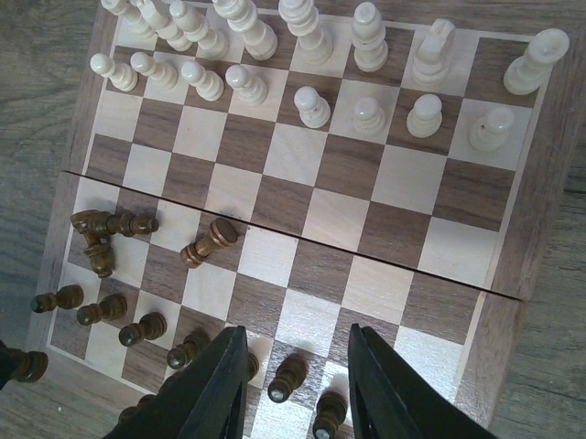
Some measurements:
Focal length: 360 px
What's the depth to the tall dark brown wooden chessman at pixel (221, 237) in centimetres? -> Close to 18.9 centimeters.
Sideways move to line up with the tall dark brown wooden chessman at pixel (221, 237), please. Give it in centimetres. -> 4.0 centimeters to the left, approximately.
Which side would I find the dark pawn at pixel (68, 297) on relative to my fingers, left or right? -> Looks like left.
how far is the dark pawn at pixel (68, 297) in front of gripper along the direction its pointing
Give it in centimetres. -> About 11.1 centimeters along the axis.
